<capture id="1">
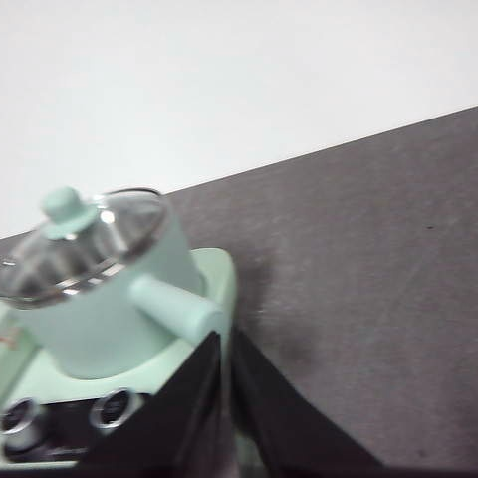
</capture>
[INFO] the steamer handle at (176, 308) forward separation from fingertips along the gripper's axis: 15.4 cm
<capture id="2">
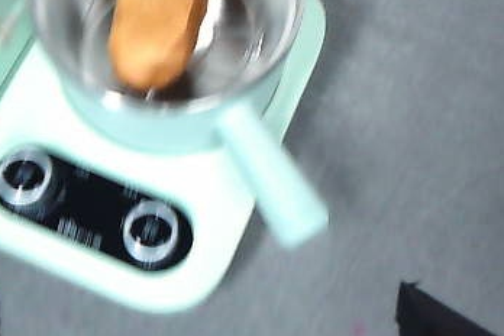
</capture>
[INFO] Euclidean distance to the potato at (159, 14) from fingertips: 26.2 cm
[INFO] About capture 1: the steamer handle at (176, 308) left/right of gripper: left
